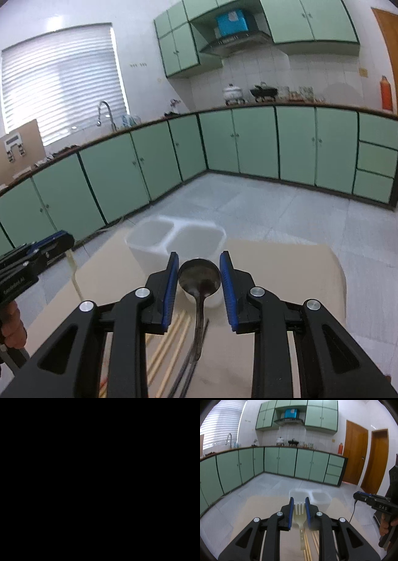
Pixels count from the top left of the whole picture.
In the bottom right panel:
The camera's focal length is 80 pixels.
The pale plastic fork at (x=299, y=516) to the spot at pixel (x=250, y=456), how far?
5.7 feet

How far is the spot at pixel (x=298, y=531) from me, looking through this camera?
0.8 feet

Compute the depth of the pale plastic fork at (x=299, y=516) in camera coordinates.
0.4 feet

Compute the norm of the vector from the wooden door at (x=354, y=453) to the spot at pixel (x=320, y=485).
5.1 feet

